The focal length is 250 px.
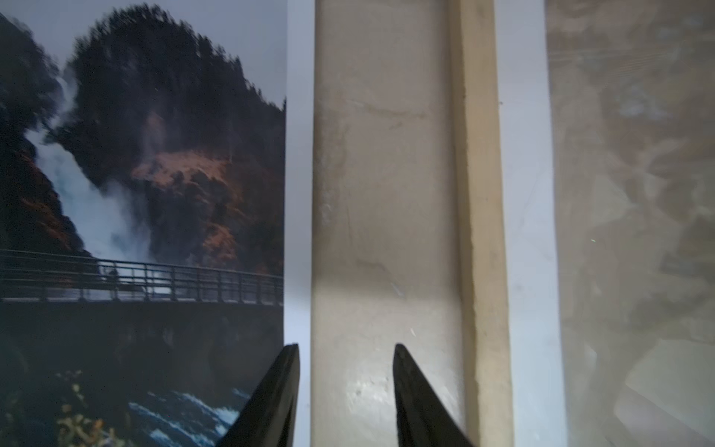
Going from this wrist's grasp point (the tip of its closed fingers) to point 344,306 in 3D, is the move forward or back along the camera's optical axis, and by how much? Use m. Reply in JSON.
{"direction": "forward", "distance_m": 0.049}

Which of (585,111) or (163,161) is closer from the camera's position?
(585,111)

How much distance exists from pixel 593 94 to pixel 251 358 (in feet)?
0.736

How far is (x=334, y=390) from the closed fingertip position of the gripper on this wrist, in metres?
0.066

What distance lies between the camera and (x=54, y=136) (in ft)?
0.590

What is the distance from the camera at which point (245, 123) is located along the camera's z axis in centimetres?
15.1

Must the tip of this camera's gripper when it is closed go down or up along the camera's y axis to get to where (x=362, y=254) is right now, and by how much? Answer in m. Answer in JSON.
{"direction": "up", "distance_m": 0.030}

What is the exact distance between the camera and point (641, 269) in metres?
0.118

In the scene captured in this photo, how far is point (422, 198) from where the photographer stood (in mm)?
135

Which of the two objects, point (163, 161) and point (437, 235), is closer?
point (437, 235)

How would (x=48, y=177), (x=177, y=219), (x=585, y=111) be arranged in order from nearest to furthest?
(x=585, y=111)
(x=177, y=219)
(x=48, y=177)

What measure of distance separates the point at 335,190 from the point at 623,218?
142mm

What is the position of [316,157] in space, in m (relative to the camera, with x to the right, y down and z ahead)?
(-0.016, -0.032, 0.147)

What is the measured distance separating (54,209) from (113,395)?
0.130 metres

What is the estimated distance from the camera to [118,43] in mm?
169

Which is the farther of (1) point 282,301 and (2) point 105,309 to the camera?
(2) point 105,309

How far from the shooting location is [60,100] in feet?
0.587

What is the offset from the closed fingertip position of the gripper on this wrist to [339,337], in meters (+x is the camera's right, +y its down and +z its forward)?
(-0.002, 0.014, 0.050)

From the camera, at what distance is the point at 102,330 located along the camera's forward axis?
17.2 cm

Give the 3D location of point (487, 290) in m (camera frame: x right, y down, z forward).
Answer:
(0.074, 0.036, 0.129)

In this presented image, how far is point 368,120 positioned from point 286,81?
0.053 m

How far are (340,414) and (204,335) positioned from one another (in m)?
0.094

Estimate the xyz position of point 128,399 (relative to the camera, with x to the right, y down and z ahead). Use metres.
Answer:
(-0.145, 0.116, 0.168)

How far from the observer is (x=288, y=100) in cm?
14.6

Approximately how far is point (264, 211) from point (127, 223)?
0.330ft

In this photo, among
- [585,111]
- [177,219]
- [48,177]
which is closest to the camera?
[585,111]

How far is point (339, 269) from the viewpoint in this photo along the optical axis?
0.144 m
